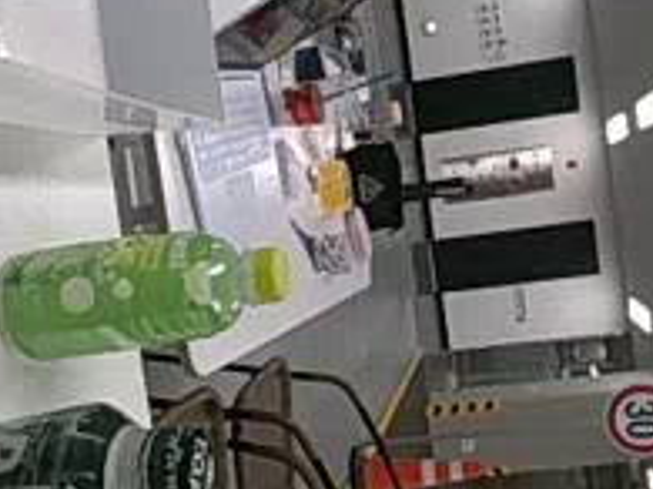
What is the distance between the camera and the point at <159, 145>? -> 0.870 m.
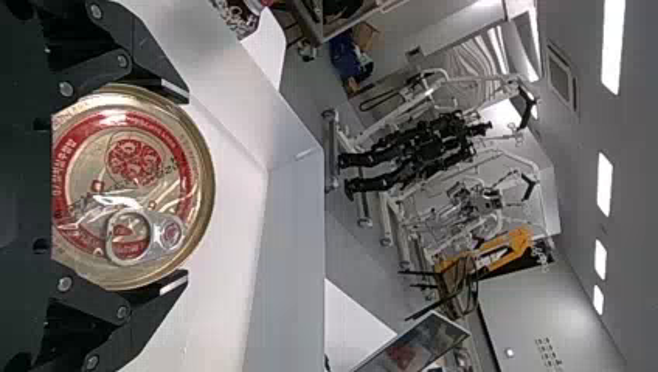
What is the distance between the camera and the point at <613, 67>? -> 3.200 m.
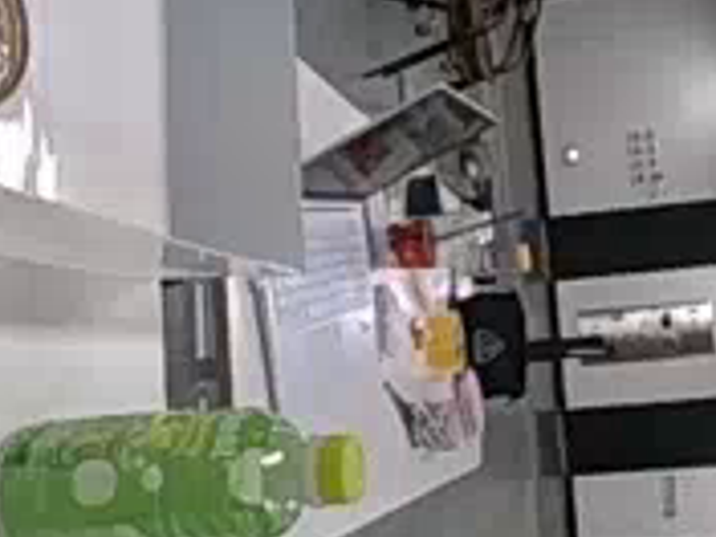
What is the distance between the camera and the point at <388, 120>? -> 0.903 m.
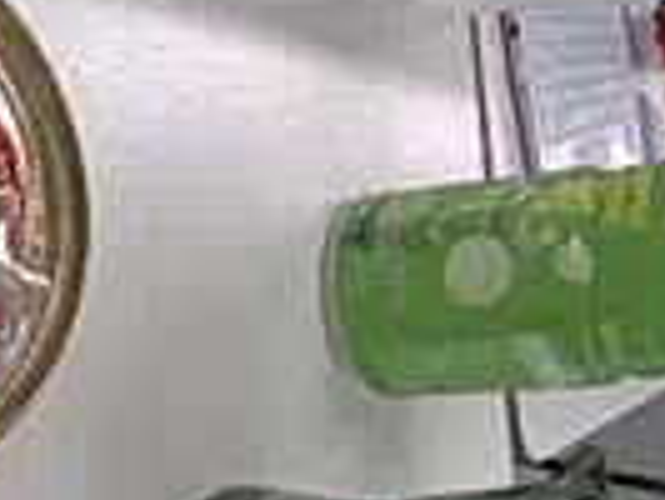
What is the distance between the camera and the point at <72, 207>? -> 0.183 m.
